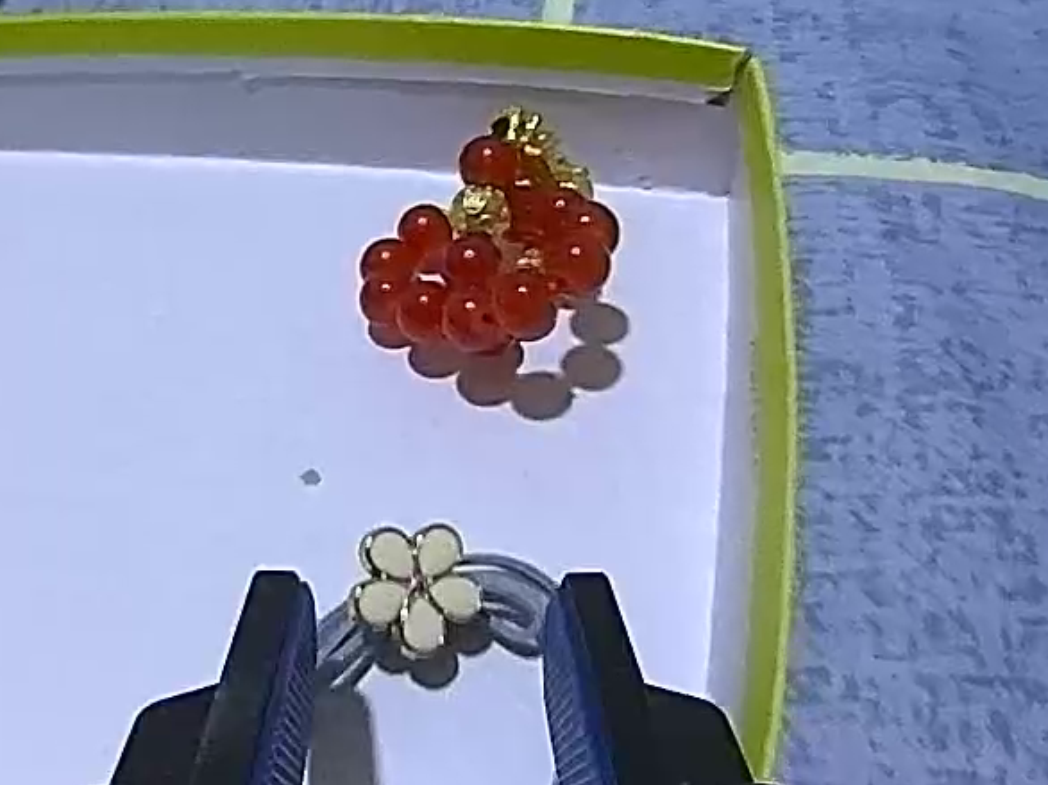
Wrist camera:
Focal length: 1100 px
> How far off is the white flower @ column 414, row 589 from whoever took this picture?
14.1 cm
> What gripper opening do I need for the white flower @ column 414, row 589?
1.6 cm
